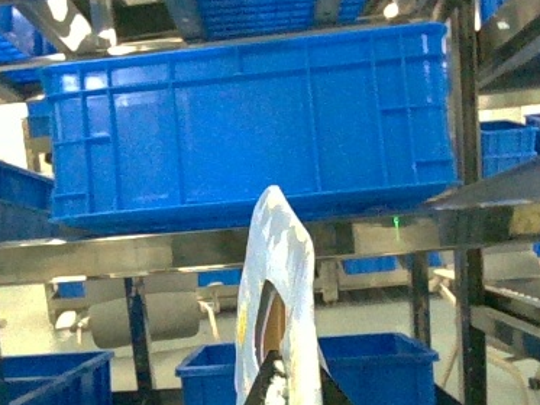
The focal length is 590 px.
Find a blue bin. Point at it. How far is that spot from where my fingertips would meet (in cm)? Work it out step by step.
Where the fingertips would meet: at (284, 372), depth ≈ 10.0 cm
Blue bin: at (170, 141), depth ≈ 58.4 cm
Forward = object depth - fingertip depth = 58.4 - 10.0 = 48.4 cm
Right of the fingertips ≈ -7.2 cm
Down from the fingertips ≈ -12.2 cm
Total distance = sqrt(forward^2 + right^2 + down^2) = sqrt(48.4^2 + (-7.2)^2 + (-12.2)^2) = 50.4 cm
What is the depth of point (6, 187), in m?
1.036
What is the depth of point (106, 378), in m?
1.320
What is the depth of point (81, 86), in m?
0.593
